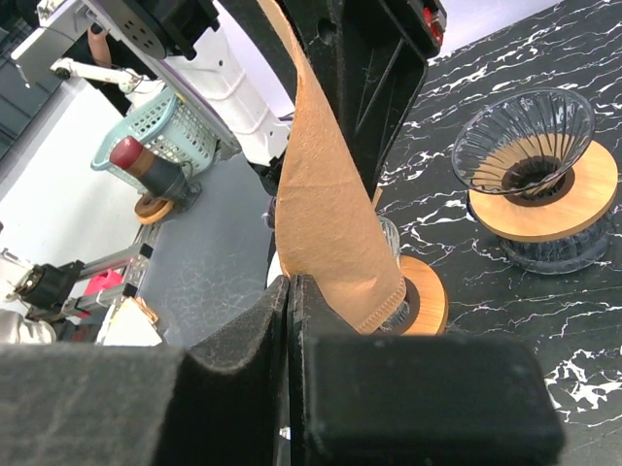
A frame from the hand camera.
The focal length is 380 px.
What's the left-right separation from the fingertips to the round wooden collar located at <523, 222> in mm? Just the number. Use signs: + is right. +199
distance camera the brown paper coffee filter located at <331, 242>
In mm, please. Just the number. 147
On which side, left or right, of the fingers is the brown paper coffee filter located at <331, 242>? right
What is the forward (approach-axis) distance from the jaw tips to the round wooden collar located at <523, 222> in mm? Just the number. 140
